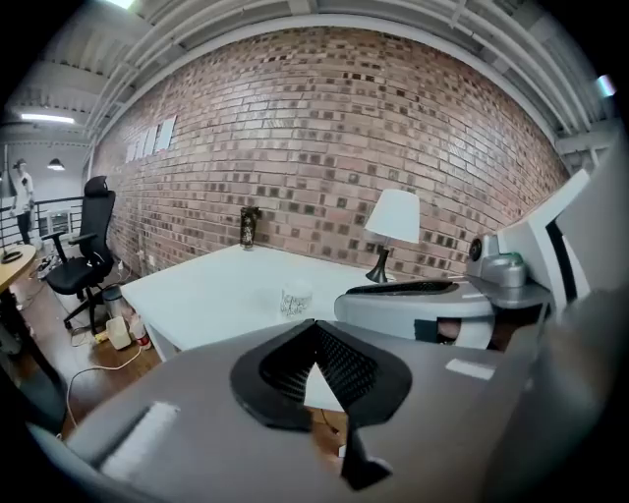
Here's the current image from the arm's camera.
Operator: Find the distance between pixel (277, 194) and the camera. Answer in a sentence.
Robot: The picture puts pixel (277, 194) at a depth of 27.9 inches.
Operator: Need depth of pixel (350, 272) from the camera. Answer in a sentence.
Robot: Relative to the camera, pixel (350, 272) sits at a depth of 25.4 inches.
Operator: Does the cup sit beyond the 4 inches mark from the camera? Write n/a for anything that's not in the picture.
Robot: yes
